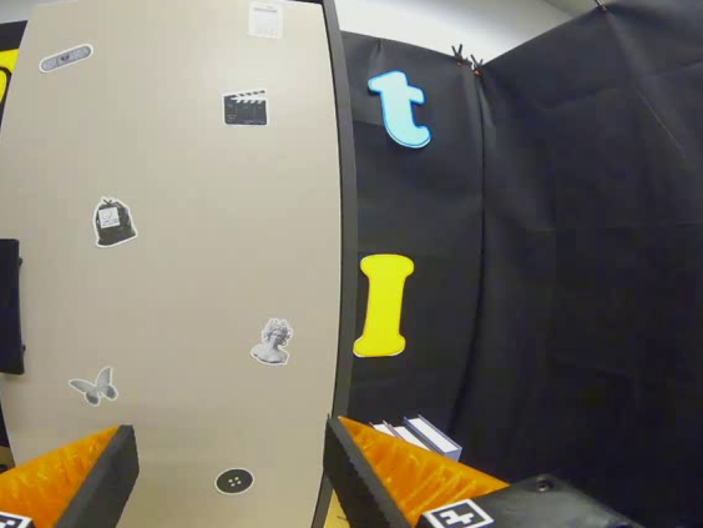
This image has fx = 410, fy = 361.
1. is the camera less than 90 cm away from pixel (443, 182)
no
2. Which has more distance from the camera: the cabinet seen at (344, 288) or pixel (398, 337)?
pixel (398, 337)
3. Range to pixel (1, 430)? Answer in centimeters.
64
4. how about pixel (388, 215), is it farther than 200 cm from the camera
no
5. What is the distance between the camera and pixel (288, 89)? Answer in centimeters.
40
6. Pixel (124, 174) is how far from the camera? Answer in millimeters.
324
